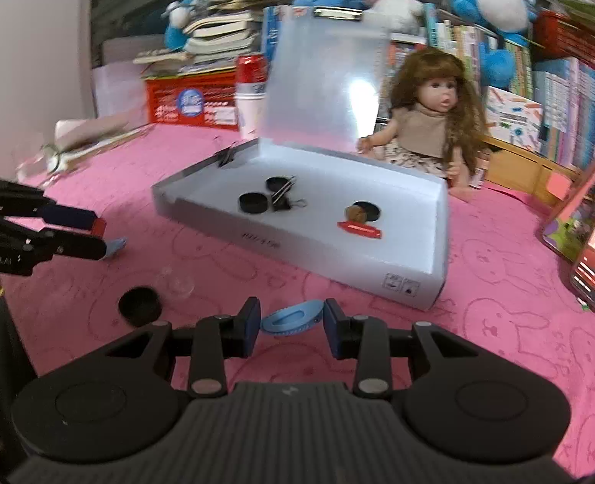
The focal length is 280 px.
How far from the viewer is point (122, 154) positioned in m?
0.486

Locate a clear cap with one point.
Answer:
(174,285)

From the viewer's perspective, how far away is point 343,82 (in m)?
0.465

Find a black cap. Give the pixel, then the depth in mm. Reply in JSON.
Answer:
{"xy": [139, 306], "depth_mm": 183}

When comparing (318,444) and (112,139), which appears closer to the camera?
(318,444)

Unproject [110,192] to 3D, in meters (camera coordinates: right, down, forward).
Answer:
(-0.269, -0.070, 0.345)

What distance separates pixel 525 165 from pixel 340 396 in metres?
0.559

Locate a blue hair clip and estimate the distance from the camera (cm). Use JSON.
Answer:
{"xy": [292, 320], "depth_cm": 14.8}

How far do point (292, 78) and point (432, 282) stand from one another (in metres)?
0.469

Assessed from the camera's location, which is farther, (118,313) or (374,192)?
(374,192)

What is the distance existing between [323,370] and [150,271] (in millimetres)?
165

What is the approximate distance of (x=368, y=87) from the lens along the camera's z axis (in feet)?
1.483

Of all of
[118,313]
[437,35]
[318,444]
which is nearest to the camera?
[318,444]

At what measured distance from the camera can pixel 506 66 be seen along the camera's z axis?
0.330 meters

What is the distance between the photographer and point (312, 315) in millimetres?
148

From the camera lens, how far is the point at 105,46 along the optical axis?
0.509 m

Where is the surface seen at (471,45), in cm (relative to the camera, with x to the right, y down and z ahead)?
(34.5, -38.0, 38.1)

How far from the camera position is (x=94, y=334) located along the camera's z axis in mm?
165

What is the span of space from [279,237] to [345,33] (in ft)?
1.509

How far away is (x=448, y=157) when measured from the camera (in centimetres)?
38.9
